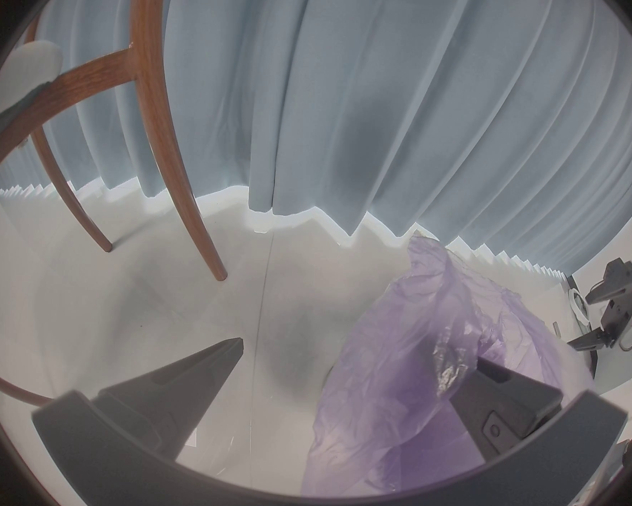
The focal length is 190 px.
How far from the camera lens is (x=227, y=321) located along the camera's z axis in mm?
344

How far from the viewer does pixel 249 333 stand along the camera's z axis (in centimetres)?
34.1

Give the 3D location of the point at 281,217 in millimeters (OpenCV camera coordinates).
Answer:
(-102, -103, 530)

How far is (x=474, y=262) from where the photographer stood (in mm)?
631

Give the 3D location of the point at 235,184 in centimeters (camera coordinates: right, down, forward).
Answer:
(-24.1, -19.9, 50.6)

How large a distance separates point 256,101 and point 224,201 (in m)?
0.330

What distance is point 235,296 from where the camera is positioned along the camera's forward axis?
37.6 centimetres

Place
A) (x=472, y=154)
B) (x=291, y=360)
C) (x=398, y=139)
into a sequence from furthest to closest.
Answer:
(x=472, y=154) > (x=291, y=360) > (x=398, y=139)

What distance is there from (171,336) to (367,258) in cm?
50.8

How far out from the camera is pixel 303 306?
39.9cm

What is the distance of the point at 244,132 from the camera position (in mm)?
390

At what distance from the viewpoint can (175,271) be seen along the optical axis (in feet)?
1.202

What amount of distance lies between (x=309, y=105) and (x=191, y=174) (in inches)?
12.89

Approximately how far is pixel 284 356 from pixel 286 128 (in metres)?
0.432

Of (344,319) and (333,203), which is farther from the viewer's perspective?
(333,203)

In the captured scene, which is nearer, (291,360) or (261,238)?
(291,360)

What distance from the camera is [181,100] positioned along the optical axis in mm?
243

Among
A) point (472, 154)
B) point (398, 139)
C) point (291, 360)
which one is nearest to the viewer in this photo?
point (398, 139)

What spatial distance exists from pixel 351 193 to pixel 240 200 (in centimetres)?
33.1

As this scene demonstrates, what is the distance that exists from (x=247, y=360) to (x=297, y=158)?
415mm

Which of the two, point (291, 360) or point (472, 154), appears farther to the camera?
point (472, 154)

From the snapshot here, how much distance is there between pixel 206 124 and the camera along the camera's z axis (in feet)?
1.026

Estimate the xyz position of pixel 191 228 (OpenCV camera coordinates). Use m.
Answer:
(-0.175, -0.034, 0.233)
